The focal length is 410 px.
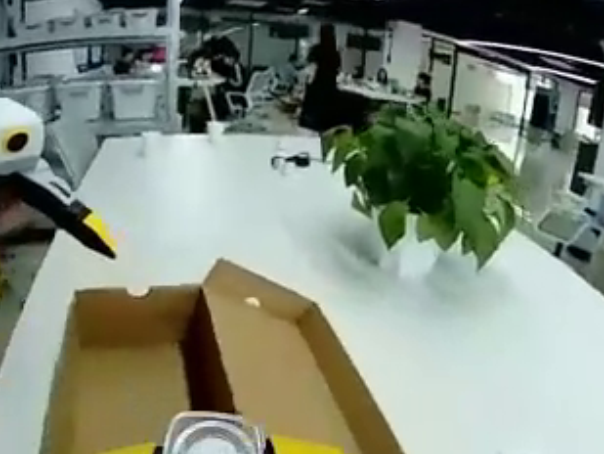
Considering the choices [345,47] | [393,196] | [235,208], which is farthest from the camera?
[345,47]

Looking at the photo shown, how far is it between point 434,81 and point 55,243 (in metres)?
6.391

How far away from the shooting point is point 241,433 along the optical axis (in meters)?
0.103

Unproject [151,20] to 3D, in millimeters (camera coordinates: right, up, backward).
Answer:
(-1138, 1729, -2919)

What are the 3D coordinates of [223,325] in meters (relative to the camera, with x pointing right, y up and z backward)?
(-0.079, -0.102, -0.411)

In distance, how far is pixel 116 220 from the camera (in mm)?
819

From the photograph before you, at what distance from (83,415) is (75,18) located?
3496 mm

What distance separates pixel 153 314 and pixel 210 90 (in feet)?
17.523

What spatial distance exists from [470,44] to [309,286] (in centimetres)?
644.3

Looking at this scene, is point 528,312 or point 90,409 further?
point 528,312

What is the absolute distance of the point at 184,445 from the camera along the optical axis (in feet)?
0.315

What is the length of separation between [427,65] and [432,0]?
3.537 feet

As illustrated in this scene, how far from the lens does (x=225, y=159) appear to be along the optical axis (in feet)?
4.492

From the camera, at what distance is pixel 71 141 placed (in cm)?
114.4

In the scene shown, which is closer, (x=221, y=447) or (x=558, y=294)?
(x=221, y=447)

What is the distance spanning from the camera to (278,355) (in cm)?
43.4

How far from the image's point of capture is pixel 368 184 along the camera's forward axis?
26.92 inches

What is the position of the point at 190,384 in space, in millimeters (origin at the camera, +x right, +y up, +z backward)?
(-121, -177, -427)

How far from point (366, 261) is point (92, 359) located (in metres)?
0.519

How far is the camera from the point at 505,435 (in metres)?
0.412

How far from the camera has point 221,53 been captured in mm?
5606

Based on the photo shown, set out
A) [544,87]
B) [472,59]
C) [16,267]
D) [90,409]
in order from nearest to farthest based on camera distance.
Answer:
[90,409] < [16,267] < [544,87] < [472,59]

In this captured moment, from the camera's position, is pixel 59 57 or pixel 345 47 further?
pixel 345 47
